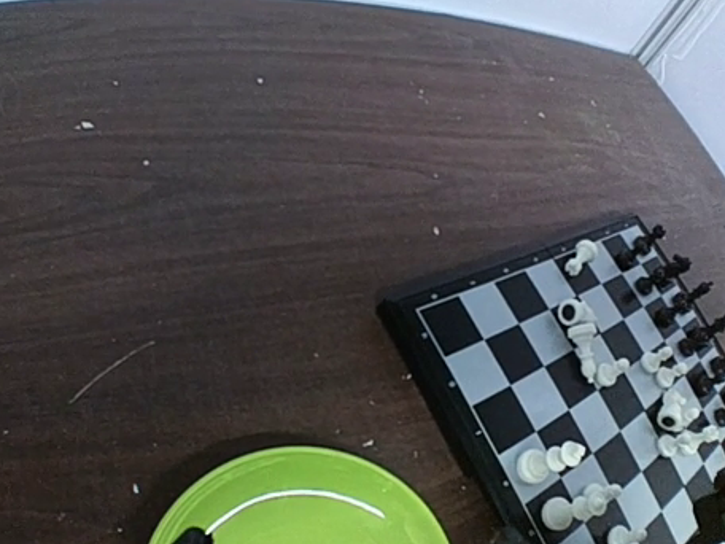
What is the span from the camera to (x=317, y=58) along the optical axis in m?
0.433

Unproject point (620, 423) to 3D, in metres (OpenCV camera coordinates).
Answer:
(0.170, 0.099, 0.315)

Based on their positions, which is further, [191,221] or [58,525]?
[191,221]

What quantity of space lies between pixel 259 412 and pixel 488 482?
0.127m

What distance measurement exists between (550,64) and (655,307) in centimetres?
33.5

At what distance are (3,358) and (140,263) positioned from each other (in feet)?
0.308

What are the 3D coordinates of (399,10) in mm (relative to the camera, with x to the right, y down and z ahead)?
(41, -279, 526)

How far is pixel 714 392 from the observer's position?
0.362 m

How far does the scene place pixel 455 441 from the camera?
28.2 cm

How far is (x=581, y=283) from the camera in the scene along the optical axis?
0.368 metres

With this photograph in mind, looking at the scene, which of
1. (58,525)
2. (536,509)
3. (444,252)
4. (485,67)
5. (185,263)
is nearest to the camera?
(58,525)

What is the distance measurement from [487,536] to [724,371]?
0.854 ft

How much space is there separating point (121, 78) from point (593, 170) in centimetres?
42.7

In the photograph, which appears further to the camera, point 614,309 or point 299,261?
point 614,309

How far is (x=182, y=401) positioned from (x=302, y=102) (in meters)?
0.246

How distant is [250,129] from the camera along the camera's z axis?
0.363m

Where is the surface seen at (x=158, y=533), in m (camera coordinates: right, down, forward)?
(-0.088, 0.113, 0.201)

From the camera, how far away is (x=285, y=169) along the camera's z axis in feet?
1.162

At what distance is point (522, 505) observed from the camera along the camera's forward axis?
0.264 meters

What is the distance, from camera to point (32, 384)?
9.02 inches

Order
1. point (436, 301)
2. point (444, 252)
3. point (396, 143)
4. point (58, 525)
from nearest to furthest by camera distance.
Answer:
point (58, 525) → point (436, 301) → point (444, 252) → point (396, 143)

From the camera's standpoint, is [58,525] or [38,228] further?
[38,228]

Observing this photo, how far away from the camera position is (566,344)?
334 millimetres
